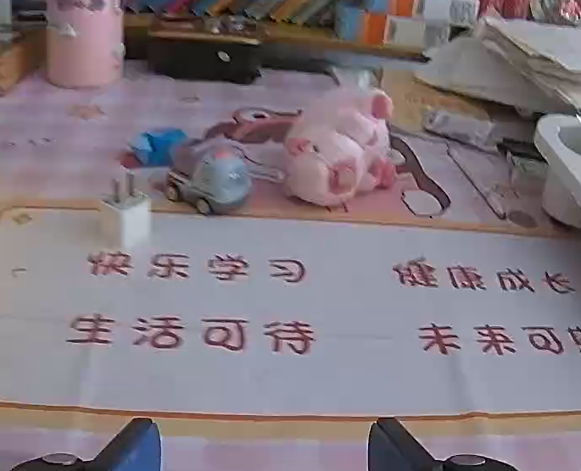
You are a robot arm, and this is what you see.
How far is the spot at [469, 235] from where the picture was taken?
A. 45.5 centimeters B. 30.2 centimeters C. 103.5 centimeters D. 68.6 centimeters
A. 45.5 centimeters
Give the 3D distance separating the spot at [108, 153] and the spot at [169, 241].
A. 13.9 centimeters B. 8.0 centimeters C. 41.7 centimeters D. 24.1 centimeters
A. 13.9 centimeters
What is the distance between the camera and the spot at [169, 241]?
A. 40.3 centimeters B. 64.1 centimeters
A. 40.3 centimeters
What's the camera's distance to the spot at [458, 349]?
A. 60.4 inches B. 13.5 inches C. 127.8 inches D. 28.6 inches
B. 13.5 inches
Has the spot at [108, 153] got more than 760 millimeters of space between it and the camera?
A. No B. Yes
A. No
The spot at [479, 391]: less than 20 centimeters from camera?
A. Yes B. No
B. No
